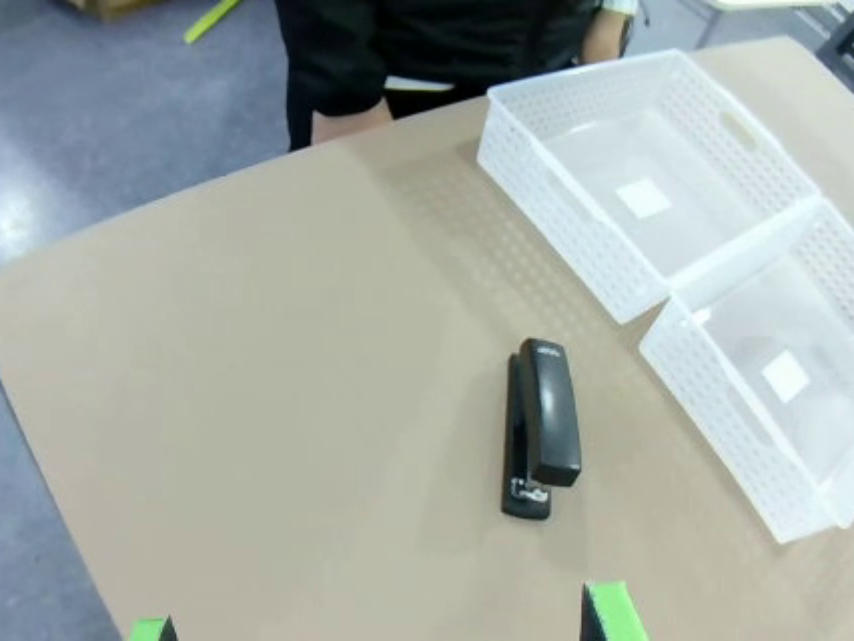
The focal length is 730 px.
[INFO] the black desk stapler at [544, 435] estimated length (cm): 11.7
[INFO] the black desk stapler at [544, 435] distance from lens (cm): 42.2
